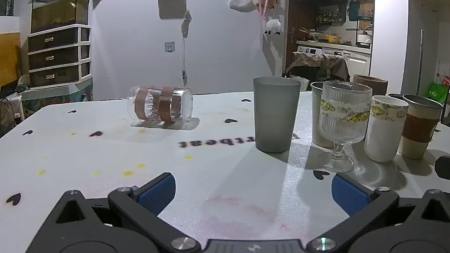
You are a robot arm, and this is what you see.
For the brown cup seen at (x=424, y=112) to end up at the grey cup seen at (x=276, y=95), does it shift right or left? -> left
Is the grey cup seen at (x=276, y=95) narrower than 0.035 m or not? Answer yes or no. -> no
